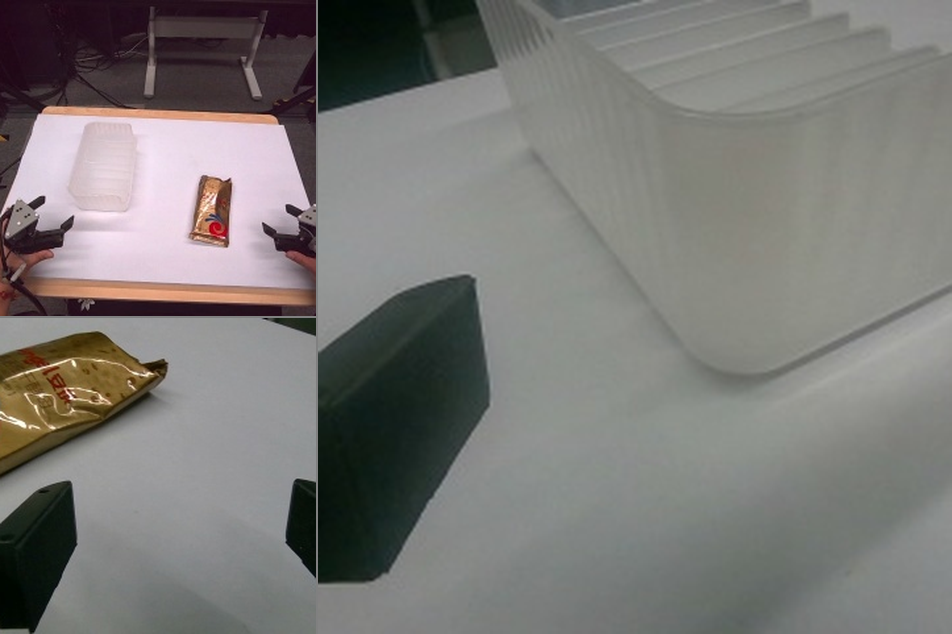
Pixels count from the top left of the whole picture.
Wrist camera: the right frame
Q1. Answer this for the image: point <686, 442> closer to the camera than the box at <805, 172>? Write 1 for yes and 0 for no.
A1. 0

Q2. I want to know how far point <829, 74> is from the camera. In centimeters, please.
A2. 26.5 centimeters

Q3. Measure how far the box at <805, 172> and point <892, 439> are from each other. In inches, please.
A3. 3.3 inches

